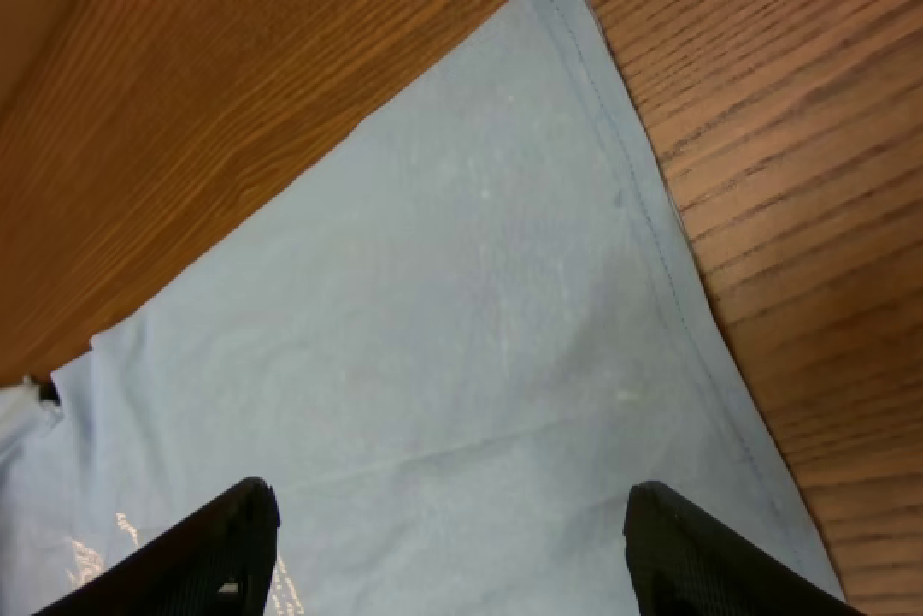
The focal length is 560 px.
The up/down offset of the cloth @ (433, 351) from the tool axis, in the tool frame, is 47 mm down.
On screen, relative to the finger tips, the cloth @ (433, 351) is higher.
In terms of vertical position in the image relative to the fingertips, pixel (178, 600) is further down.
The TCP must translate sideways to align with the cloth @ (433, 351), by 8 mm left.
